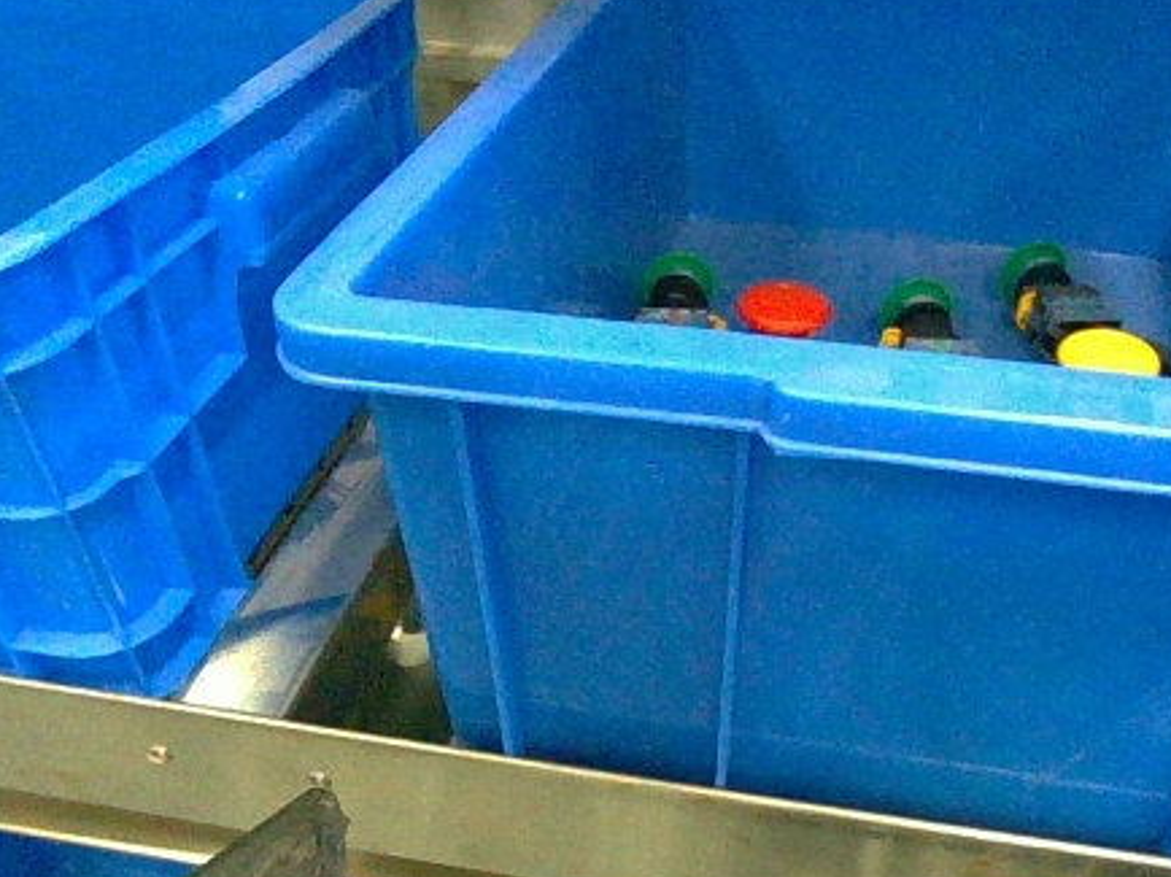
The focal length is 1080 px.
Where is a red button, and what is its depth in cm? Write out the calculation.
Pixel: (783, 306)
Edge pixels: (735, 308), (832, 308)
Size in the image = 832 − 735 = 97 px
Physical size ≈ 5.0 cm
Depth = focal length × physical size ÷ size in the image = 1080 × 5.0 ÷ 97 = 55.7 cm
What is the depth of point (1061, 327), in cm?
53.2
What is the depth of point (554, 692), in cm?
31.8
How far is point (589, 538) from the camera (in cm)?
27.0
